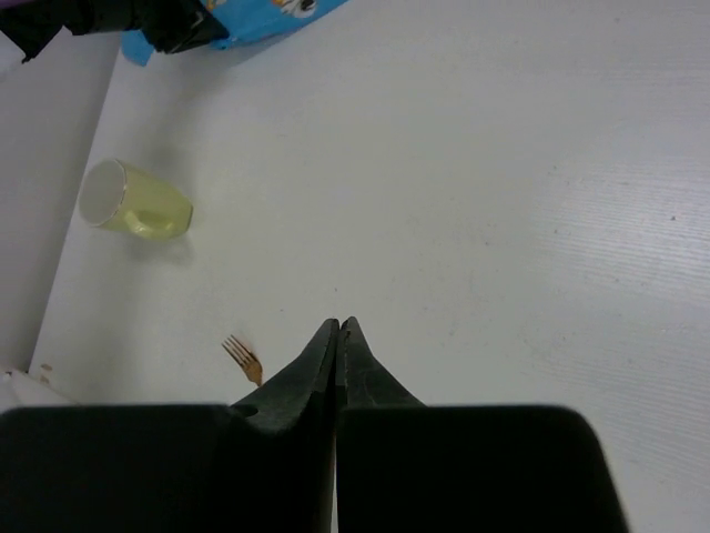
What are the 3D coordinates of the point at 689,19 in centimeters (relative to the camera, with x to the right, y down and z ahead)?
(27.7, -20.8, 36.2)

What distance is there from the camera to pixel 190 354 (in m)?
0.55

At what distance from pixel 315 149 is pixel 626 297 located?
35.1 centimetres

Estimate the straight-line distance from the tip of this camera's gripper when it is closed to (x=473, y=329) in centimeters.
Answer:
27.7

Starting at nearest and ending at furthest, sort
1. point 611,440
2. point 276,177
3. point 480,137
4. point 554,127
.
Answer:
point 611,440
point 554,127
point 480,137
point 276,177

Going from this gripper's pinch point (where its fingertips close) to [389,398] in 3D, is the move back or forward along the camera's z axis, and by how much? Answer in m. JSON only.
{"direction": "back", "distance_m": 0.068}

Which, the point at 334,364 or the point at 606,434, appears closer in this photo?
the point at 334,364

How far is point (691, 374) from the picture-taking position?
12.77 inches

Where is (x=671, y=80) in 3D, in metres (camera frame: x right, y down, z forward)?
(0.261, -0.157, 0.360)

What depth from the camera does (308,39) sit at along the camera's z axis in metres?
0.55

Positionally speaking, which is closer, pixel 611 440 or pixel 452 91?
pixel 611 440

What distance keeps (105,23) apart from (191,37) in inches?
4.28

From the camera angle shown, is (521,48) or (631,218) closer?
(631,218)

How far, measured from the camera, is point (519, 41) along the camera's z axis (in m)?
0.42

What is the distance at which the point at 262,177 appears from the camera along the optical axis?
1.780ft

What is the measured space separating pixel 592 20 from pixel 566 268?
0.754ft

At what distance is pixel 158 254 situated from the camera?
0.61m

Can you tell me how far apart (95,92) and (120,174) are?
0.35m

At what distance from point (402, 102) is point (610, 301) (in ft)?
0.93

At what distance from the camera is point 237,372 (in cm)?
51.3

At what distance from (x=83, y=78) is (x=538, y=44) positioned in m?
0.70

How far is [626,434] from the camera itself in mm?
337

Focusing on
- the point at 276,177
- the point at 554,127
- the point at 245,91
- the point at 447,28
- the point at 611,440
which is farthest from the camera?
the point at 245,91

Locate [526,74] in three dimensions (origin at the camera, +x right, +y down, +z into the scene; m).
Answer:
(0.161, -0.185, 0.413)

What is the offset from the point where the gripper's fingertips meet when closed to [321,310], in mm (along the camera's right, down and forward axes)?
(-34, 25, 326)

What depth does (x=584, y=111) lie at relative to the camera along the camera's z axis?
38.5cm

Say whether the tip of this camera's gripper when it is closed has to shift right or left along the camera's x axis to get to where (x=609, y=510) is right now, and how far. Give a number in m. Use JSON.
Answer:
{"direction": "right", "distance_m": 0.022}
